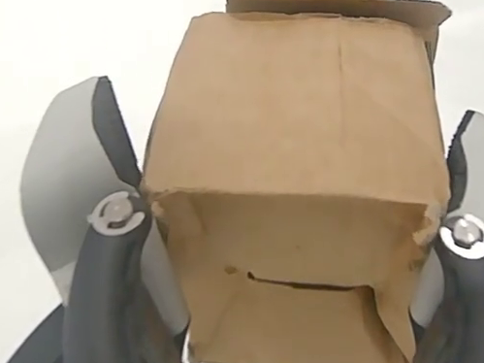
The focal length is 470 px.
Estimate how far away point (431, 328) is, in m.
0.083
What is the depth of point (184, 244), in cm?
9.7
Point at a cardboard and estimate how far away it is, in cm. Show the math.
Pixel: (295, 181)
Edge pixels: (145, 170), (449, 191)
Size in pixels = √((449 − 145)² + (191 − 170)²) = 305 px
True size ≈ 6.1 cm
Depth = focal length × true size ÷ size in pixels = 470 × 6.1 ÷ 305 = 9.4 cm
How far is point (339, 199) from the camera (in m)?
0.091
